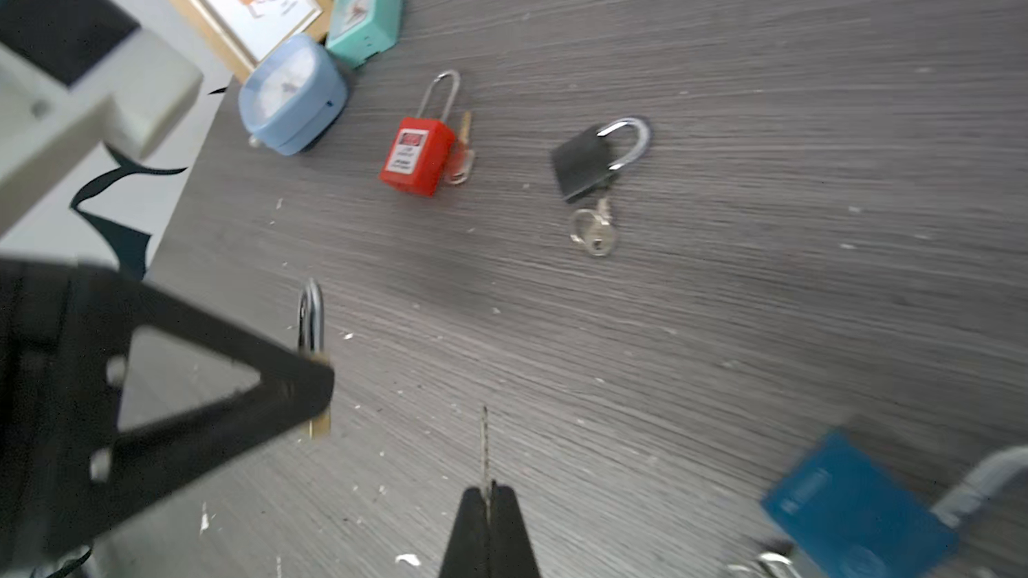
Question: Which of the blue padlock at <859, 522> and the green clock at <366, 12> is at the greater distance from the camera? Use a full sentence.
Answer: Between the blue padlock at <859, 522> and the green clock at <366, 12>, the greater distance from the camera belongs to the green clock.

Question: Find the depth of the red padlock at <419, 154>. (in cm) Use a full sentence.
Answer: The red padlock at <419, 154> lies at roughly 30.5 centimetres from the camera.

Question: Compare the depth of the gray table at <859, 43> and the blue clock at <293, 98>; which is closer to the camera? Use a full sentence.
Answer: Between the gray table at <859, 43> and the blue clock at <293, 98>, the one that comes first in depth is the gray table.

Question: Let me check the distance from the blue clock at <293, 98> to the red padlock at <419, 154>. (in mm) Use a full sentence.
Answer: The distance of the blue clock at <293, 98> from the red padlock at <419, 154> is about 157 millimetres.

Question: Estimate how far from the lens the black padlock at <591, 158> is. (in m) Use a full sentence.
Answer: The z-distance from the camera to the black padlock at <591, 158> is 0.240 metres.

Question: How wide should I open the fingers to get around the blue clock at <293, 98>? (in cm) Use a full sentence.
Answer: Edge to edge, the blue clock at <293, 98> spans 9.6 centimetres.

